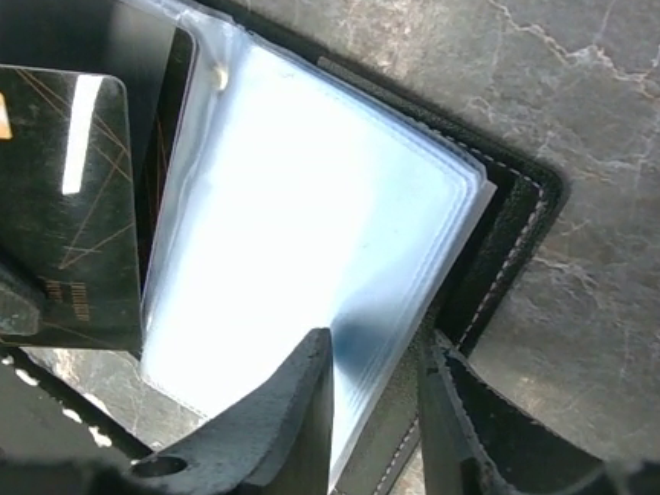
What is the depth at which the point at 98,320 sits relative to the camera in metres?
0.182

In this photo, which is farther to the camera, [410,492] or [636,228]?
[410,492]

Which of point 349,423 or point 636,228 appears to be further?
point 349,423

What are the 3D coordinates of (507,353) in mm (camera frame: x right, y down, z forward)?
(41, 24, 147)

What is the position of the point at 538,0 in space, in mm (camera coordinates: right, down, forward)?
(40, -47, 123)

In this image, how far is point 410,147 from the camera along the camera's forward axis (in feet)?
0.441

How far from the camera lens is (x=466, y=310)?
147 millimetres

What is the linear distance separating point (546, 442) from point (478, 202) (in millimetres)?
61

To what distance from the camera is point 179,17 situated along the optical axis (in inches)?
5.89

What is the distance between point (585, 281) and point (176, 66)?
0.102 m

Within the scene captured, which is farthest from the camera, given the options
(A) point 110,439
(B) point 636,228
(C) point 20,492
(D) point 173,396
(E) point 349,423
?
(A) point 110,439

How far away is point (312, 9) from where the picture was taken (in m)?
0.144

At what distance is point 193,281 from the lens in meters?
0.170

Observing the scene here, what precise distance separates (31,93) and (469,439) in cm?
11.4

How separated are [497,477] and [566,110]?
8.4cm

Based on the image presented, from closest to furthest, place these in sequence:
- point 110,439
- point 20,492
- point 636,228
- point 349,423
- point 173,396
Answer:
point 20,492, point 636,228, point 349,423, point 173,396, point 110,439

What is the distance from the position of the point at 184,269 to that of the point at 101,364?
5.9cm

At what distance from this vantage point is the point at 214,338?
0.173 meters

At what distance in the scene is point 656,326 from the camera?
0.131 metres

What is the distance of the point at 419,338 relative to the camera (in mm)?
134

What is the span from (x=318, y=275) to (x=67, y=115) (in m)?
0.064

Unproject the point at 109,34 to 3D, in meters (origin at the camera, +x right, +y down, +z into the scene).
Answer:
(-0.050, -0.049, 0.158)
